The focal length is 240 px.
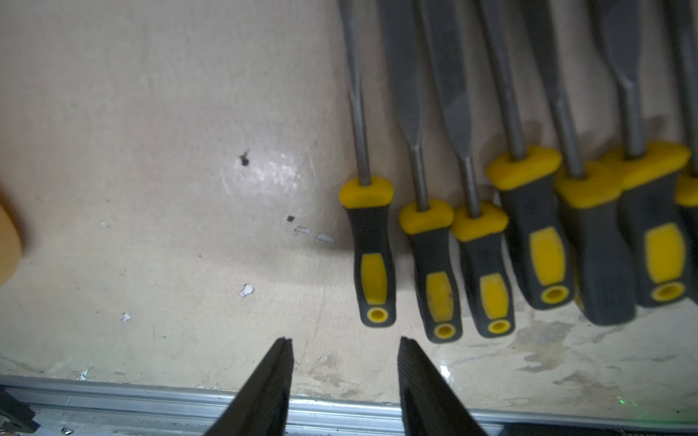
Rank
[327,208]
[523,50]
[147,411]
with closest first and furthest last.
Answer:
1. [523,50]
2. [327,208]
3. [147,411]

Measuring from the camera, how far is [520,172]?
0.068 metres

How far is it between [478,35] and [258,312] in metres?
0.136

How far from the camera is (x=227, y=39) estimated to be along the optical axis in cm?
6.5

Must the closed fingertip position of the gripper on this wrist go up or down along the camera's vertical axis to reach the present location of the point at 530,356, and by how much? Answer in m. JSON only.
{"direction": "down", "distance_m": 0.021}

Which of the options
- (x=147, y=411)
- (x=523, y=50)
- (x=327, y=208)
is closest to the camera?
(x=523, y=50)

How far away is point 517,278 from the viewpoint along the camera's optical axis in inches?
3.61

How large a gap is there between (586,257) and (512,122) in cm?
4.8

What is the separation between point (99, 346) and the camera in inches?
6.25

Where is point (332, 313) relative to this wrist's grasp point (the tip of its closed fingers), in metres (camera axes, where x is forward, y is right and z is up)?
(0.029, -0.007, 0.005)

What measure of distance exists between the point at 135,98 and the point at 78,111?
0.069 ft

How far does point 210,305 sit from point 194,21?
0.379 feet

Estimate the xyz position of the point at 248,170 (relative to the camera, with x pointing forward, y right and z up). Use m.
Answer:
(0.085, -0.033, 0.015)

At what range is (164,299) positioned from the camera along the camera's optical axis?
0.418 ft

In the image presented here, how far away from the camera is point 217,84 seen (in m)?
0.071

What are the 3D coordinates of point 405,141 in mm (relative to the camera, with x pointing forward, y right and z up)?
(76, 19, 22)

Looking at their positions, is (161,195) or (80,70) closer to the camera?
(80,70)

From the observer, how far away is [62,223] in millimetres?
103

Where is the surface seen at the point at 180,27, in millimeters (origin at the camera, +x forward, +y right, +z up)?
(64, -43, 46)

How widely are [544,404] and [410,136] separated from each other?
0.667 ft

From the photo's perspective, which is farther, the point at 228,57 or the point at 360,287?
the point at 360,287

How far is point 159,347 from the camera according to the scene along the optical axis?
15.5cm

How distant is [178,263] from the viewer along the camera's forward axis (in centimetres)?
11.2

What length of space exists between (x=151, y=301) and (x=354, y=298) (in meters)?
0.108

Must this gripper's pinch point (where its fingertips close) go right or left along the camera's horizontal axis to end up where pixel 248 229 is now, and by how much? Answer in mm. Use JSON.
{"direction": "left", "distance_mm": 39}

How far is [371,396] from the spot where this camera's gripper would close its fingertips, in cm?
10.5
